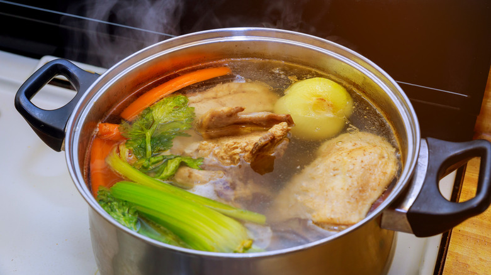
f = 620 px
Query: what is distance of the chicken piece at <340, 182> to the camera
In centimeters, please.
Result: It's roughly 42.0cm from the lens.
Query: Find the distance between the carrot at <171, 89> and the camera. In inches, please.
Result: Roughly 19.8in from the viewpoint.
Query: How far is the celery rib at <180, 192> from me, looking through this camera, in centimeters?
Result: Roughly 42.0cm.
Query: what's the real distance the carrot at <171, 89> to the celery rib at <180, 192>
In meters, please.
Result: Roughly 0.113m.
